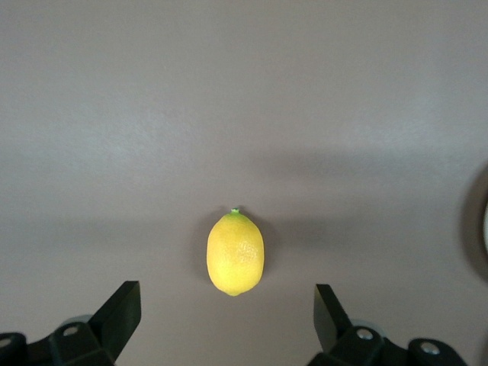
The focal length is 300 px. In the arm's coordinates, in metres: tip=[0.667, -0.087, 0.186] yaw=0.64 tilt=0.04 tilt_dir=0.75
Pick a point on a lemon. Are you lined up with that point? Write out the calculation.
Lemon: pixel (235, 252)
Going straight down, the gripper lands at: (230, 237)
Gap right in the image ≈ 0.004 m
Gap up in the image ≈ -0.014 m
Image right, in the arm's axes = (cos(yaw), sin(yaw)) = (cos(0.64), sin(0.64)) = (0.802, 0.597)
Image up, in the arm's axes = (-sin(yaw), cos(yaw)) = (-0.597, 0.802)
Move = gap right · image right + gap up · image up = 0.004 · (0.802, 0.597) + (-0.014) · (-0.597, 0.802) = (0.012, -0.009) m
Goal = tip + move = (0.667, -0.087) + (0.012, -0.009) = (0.679, -0.096) m
Length of the move = √(0.012² + (-0.009)²) = 0.015 m
Lined up (within 0.02 m)? 0.015 < 0.02, so yes
